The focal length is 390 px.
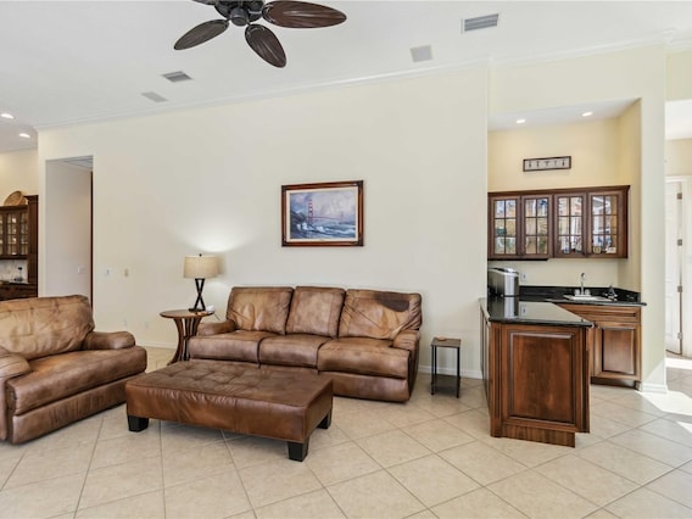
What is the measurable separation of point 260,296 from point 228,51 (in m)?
2.64

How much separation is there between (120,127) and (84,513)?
529 cm

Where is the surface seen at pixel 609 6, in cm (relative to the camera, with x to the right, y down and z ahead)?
(222, -213, 329)

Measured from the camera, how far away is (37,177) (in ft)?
23.2

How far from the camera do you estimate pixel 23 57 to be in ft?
13.2

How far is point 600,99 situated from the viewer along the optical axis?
400 cm

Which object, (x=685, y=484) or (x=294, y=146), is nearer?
(x=685, y=484)

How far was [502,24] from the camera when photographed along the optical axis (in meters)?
3.51

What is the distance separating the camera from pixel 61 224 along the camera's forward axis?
6.36 m

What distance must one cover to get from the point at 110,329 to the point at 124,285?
28.2 inches

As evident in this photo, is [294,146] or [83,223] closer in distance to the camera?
[294,146]

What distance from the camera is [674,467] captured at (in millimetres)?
2445

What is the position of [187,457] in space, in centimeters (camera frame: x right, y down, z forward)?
(-104, 129, 251)

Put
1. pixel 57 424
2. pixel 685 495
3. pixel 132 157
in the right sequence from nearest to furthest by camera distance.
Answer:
pixel 685 495, pixel 57 424, pixel 132 157

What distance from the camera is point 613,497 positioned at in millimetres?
2125

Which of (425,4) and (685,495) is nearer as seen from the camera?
(685,495)

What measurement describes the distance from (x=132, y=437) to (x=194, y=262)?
2273mm

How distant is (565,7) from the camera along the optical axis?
3.29m

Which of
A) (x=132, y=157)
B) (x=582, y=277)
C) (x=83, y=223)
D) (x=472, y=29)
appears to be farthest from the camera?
(x=83, y=223)

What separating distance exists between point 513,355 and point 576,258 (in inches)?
94.8

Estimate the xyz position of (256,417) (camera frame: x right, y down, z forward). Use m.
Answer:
(-0.58, 1.02, 2.49)

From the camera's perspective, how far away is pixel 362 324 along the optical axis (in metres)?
4.11

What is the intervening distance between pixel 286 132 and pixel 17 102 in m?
3.73
